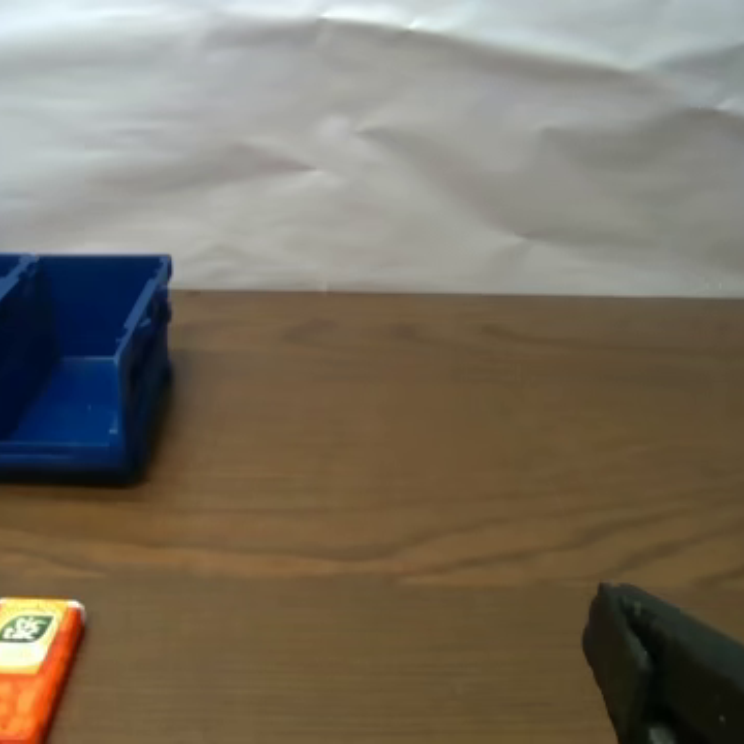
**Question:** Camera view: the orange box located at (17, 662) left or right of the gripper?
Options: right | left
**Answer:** left

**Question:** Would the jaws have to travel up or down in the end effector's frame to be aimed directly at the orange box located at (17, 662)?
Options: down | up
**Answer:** down

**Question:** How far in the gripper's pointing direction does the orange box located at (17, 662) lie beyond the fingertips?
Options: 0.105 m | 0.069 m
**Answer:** 0.105 m

